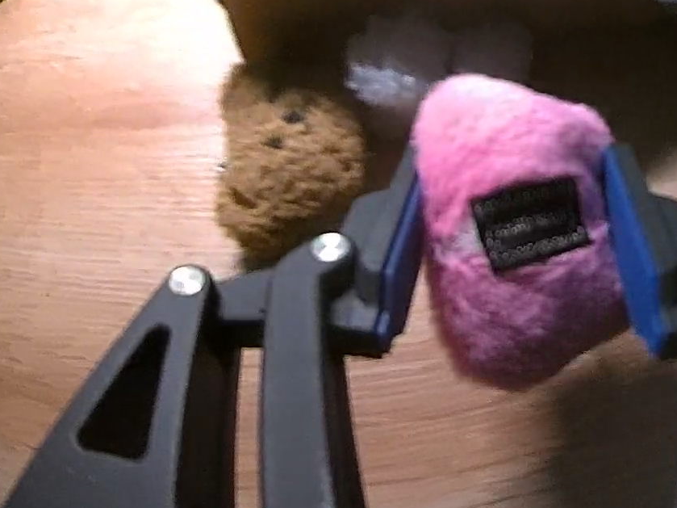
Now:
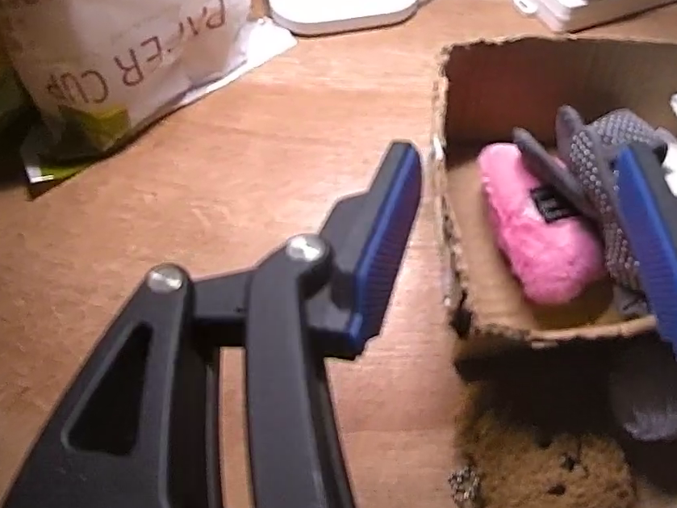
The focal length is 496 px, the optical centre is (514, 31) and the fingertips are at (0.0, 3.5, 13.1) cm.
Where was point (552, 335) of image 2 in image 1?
out of view
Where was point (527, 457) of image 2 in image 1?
[255, 109]
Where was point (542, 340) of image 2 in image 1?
out of view
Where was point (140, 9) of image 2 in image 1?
out of view
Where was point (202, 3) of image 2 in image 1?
out of view
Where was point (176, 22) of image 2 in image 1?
out of view
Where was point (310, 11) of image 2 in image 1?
out of view
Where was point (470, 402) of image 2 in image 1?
[231, 76]
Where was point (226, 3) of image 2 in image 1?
out of view
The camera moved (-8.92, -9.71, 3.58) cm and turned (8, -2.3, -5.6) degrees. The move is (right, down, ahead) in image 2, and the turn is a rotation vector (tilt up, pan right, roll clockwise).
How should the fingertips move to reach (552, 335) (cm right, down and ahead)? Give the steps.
Match in image 1: out of view, so can't triangulate
Depth by eye ≈ 12.0 cm
Right of the camera ≈ 1.1 cm
Down from the camera ≈ 8.5 cm
From the fingertips = (right, down, depth) - fingertips = (1.1, 8.5, 12.0) - (0.0, 3.5, 13.1) = (1.1, 5.0, -1.1) cm
Is that point where the fingertips would close? no
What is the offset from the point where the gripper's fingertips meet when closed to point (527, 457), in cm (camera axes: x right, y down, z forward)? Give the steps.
Match in image 1: (255, 109)
Lens distortion: too large to triangulate
Depth by eye ≈ 11.6 cm
Right of the camera ≈ 0.4 cm
Down from the camera ≈ 13.8 cm
From the fingertips = (right, down, depth) - fingertips = (0.4, 13.8, 11.6) - (0.0, 3.5, 13.1) = (0.4, 10.3, -1.5) cm
Is that point where the fingertips would close? no
